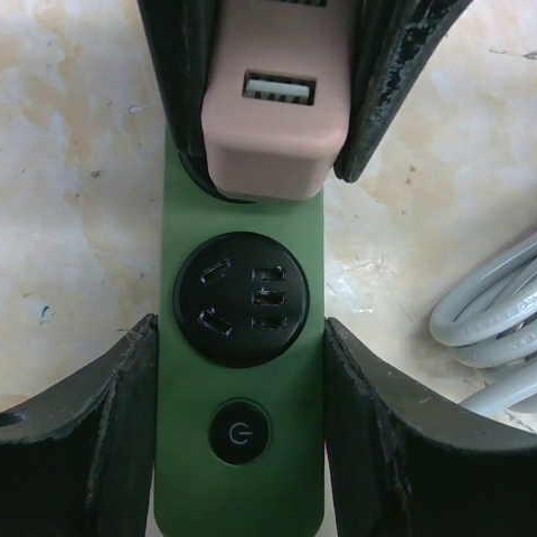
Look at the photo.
lateral correction for the green socket strip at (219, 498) ... 0.006m left
lens-to-green socket strip distance ... 0.124m
